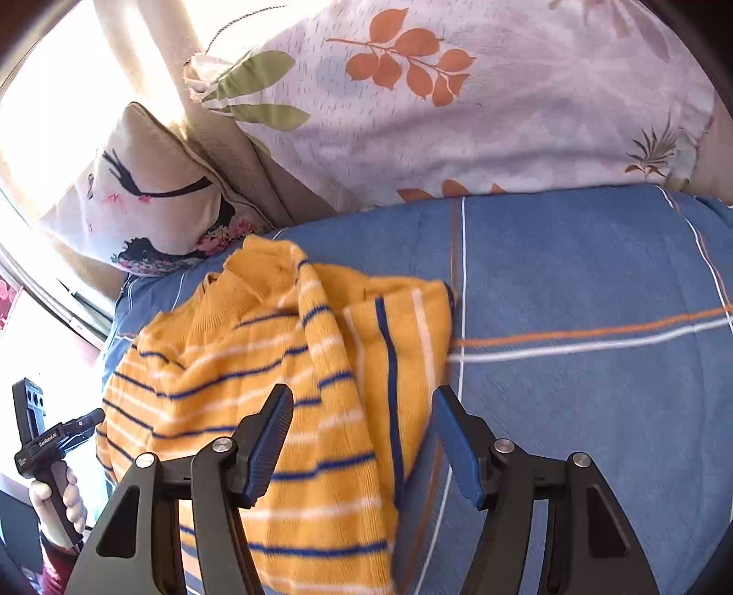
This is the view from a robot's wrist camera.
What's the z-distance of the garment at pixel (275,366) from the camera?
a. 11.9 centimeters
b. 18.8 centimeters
b.
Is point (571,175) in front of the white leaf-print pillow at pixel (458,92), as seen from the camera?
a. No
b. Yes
a.
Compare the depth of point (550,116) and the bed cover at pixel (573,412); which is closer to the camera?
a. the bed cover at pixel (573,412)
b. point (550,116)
a.
